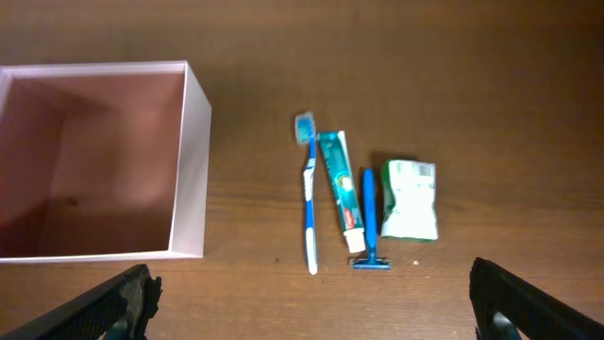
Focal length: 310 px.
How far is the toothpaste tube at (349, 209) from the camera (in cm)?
36.5
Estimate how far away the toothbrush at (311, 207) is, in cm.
37.0
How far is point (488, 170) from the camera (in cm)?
37.2
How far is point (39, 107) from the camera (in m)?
0.354
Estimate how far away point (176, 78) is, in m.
0.332
